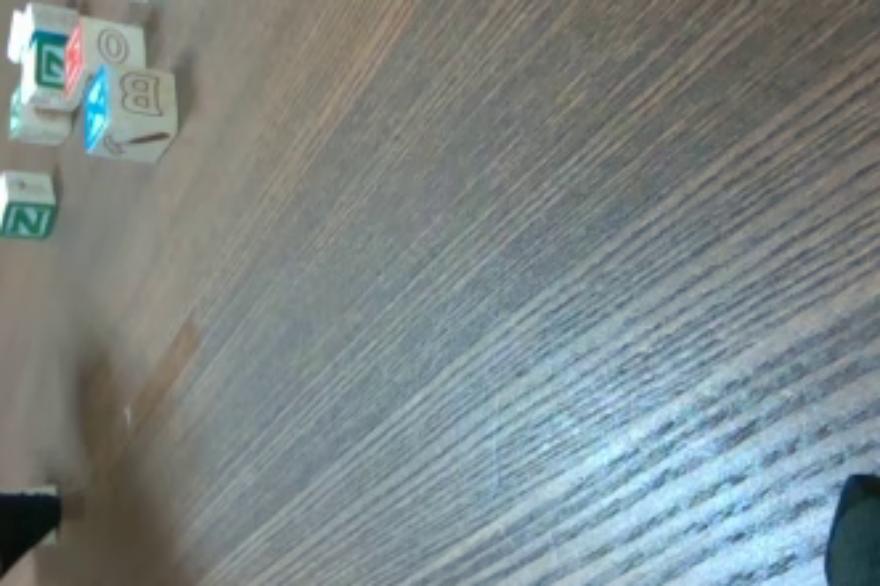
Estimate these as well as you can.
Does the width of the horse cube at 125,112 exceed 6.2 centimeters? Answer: No
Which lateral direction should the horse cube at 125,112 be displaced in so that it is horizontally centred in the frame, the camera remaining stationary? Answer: Right
